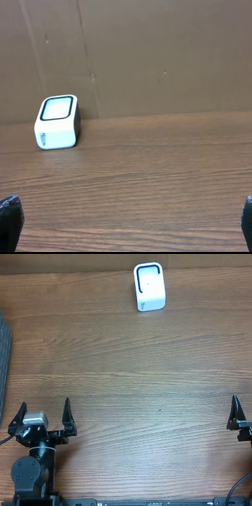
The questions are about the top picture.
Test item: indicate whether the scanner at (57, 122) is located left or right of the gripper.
Left!
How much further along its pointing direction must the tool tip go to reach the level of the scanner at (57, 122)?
The scanner at (57, 122) is 387 mm ahead.
